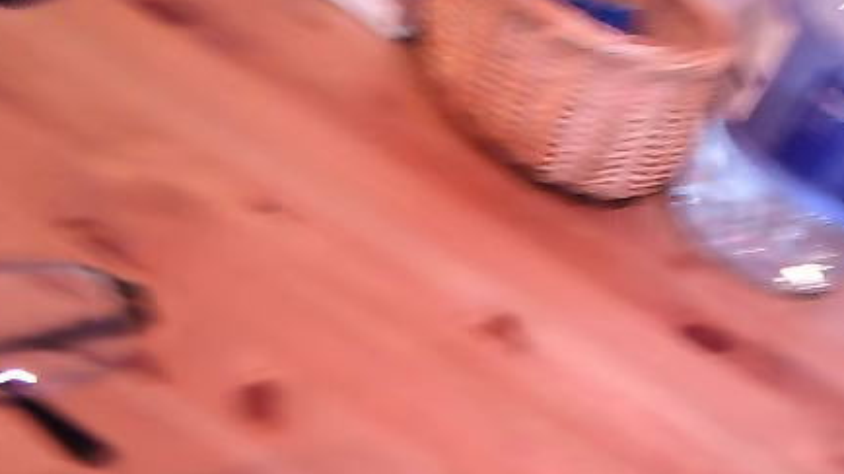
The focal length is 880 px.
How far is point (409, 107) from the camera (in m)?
0.626
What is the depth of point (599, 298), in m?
0.561
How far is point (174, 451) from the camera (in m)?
0.376
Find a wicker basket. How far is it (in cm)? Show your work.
Location: (597, 107)
Edge pixels: (424, 37), (729, 34)
Span in pixels = √((729 − 424)² + (37 − 34)²) = 305 px
Real span ≈ 21.5 cm
Distance from the camera = focal length × real span ÷ span in pixels = 880 × 21.5 ÷ 305 = 62.0 cm
